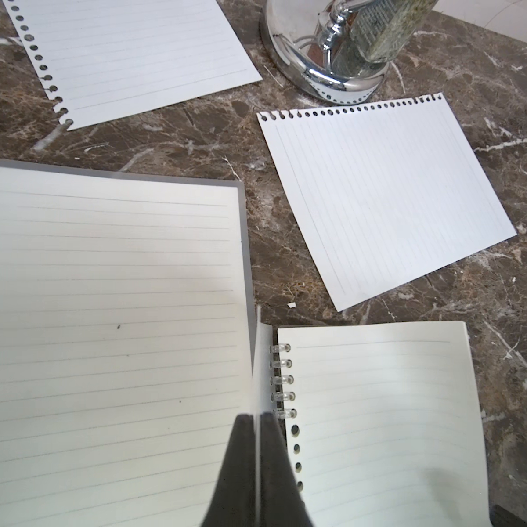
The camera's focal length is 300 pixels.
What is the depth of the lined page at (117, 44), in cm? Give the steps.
True size ~ 17.6 cm
Edge pixels: (34, 66), (225, 18)
Size in the image = sqrt((225 - 34)**2 + (66 - 18)**2) = 197 px
Depth = focal length * true size / size in the image = 300 * 17.6 / 197 = 26.8 cm
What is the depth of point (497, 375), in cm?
25.8
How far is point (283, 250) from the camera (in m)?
0.235
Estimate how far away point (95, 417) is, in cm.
16.5
